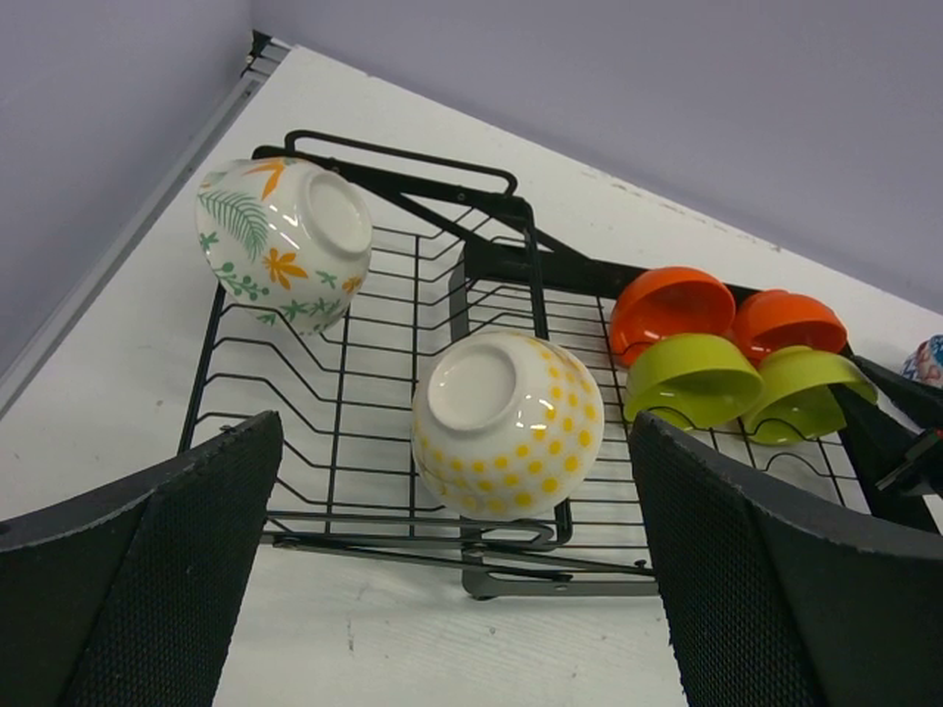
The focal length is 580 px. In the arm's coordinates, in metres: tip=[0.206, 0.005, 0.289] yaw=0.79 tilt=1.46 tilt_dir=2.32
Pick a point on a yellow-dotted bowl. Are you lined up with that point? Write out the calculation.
Yellow-dotted bowl: at (509, 424)
Spot straight below the gripper: (335, 635)
Error right in the picture ≈ 0.054 m
Error up in the picture ≈ 0.066 m
Picture right, in the arm's axes = (cos(yaw), sin(yaw)) = (cos(0.79), sin(0.79)) = (0.704, 0.710)
Picture up, in the arm's axes = (-sin(yaw), cos(yaw)) = (-0.710, 0.704)
Move = error right × picture right + error up × picture up = 0.054 × (0.704, 0.710) + 0.066 × (-0.710, 0.704) = (-0.009, 0.085) m
Goal = tip + move = (0.206, 0.005) + (-0.009, 0.085) = (0.197, 0.090) m
Length of the move = √((-0.009)² + 0.085²) = 0.085 m
Lined up (within 0.02 m)? 0.085 ≥ 0.02, so no
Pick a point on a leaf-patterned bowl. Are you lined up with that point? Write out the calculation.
Leaf-patterned bowl: at (280, 240)
Spot straight below the gripper: (335, 635)
Error right in the picture ≈ -0.066 m
Error up in the picture ≈ 0.150 m
Picture right, in the arm's axes = (cos(yaw), sin(yaw)) = (cos(0.79), sin(0.79)) = (0.704, 0.710)
Picture up, in the arm's axes = (-sin(yaw), cos(yaw)) = (-0.710, 0.704)
Move = error right × picture right + error up × picture up = -0.066 × (0.704, 0.710) + 0.150 × (-0.710, 0.704) = (-0.153, 0.059) m
Goal = tip + move = (0.206, 0.005) + (-0.153, 0.059) = (0.053, 0.064) m
Length of the move = √((-0.153)² + 0.059²) = 0.164 m
Lined up (within 0.02 m)? 0.164 ≥ 0.02, so no
